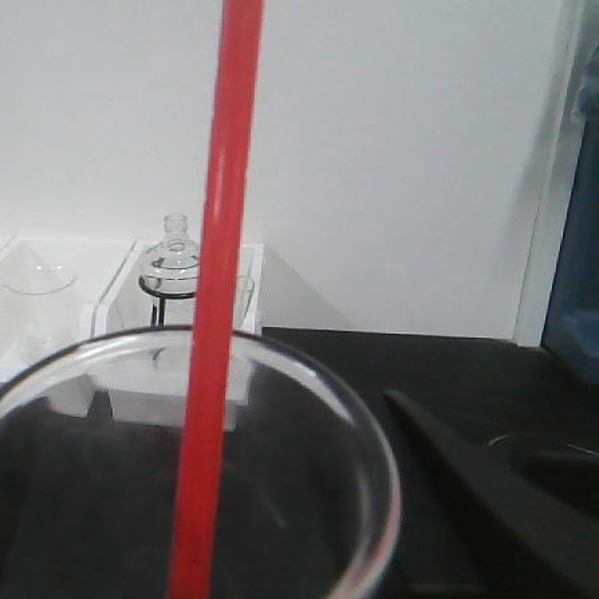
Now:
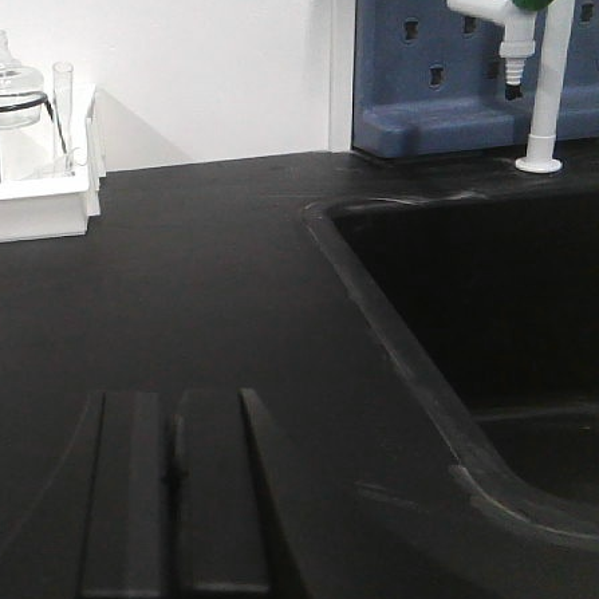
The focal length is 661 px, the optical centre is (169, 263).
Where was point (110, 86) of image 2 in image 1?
[279, 247]
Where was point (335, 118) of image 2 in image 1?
[526, 311]
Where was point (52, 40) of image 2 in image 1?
hidden
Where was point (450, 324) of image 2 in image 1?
out of view
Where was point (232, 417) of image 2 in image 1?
on the gripper
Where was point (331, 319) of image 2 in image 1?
out of view
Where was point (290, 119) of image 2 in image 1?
[472, 303]
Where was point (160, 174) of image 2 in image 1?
[319, 343]
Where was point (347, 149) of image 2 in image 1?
[536, 345]
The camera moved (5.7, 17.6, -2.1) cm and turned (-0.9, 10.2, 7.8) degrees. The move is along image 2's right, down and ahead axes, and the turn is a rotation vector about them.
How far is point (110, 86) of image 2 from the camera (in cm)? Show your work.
Match in image 1: (279, 247)
Lens distortion: small
Without the rotation = (279, 247) rotated by (0.9, -10.2, -7.8) degrees = (157, 230)
Shift in y = 230 - 86 = 144 px
Pixels from centre = 230 - 263 = -33 px
Depth = (focal length · move down - pixels from centre · move ahead) / shift = (661 · 17.6 - (-33) · (-2.1)) / 144 = (11633.6 - 69.3) / 144 = 11564.3 / 144 = 80.3 cm
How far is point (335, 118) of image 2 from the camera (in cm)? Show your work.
Match in image 1: (526, 311)
Lens distortion: small
Without the rotation = (526, 311) rotated by (0.9, -10.2, -7.8) degrees = (388, 260)
Shift in y = 260 - 118 = 142 px
Pixels from centre = 260 - 263 = -3 px
Depth = (focal length · move down - pixels from centre · move ahead) / shift = (661 · 17.6 - (-3) · (-2.1)) / 142 = (11633.6 - 6.3) / 142 = 11627.3 / 142 = 81.9 cm
